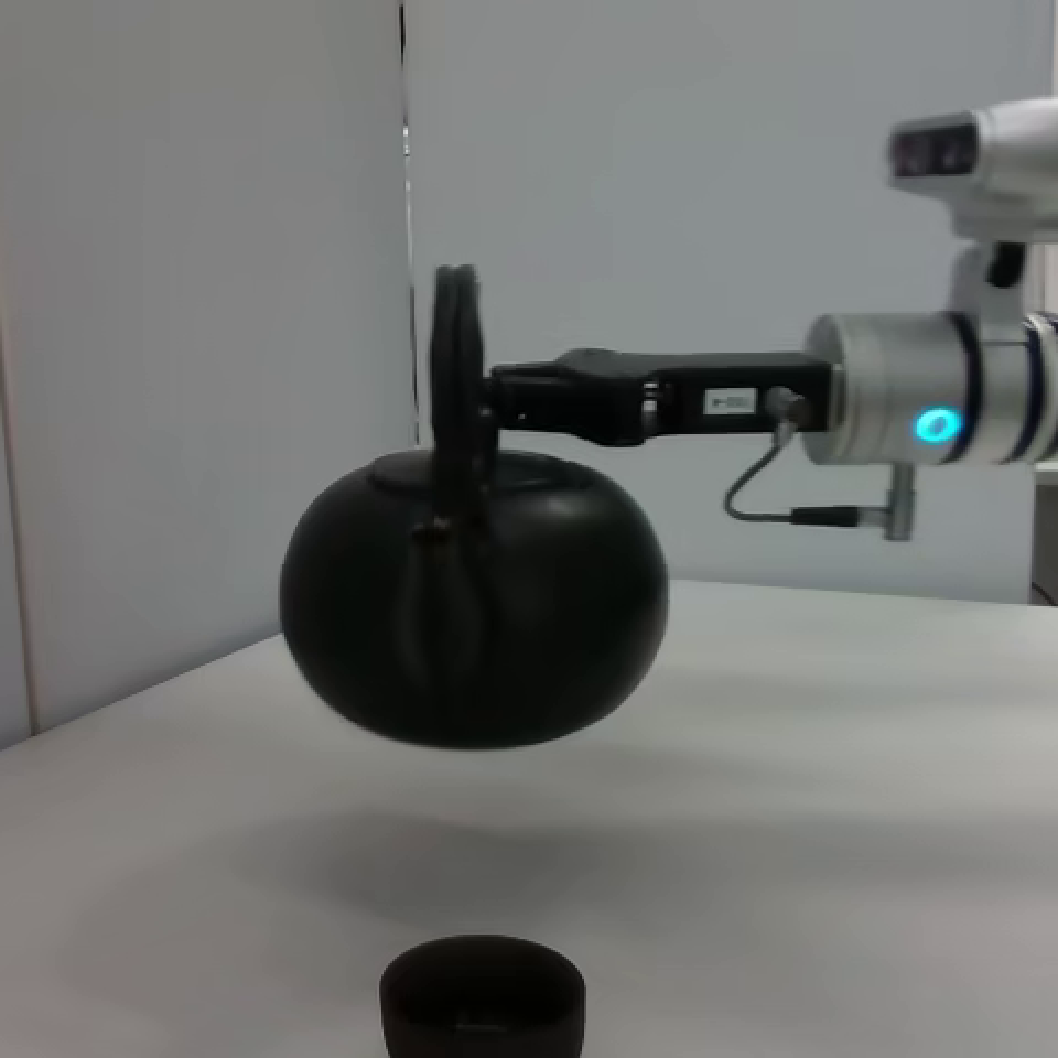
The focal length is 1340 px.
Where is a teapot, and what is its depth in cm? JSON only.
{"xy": [474, 596], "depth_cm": 39.2}
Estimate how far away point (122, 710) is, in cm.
68.1
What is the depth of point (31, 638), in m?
0.650
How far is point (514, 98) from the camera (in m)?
0.882
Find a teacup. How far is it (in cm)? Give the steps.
Pixel: (479, 1003)
Endpoints: (380, 996), (585, 996)
Apparent span = 585 - 380 = 205 px
Physical span ≈ 5.1 cm
Distance from the camera = focal length · physical span / apparent span = 1340 · 5.1 / 205 = 33.3 cm
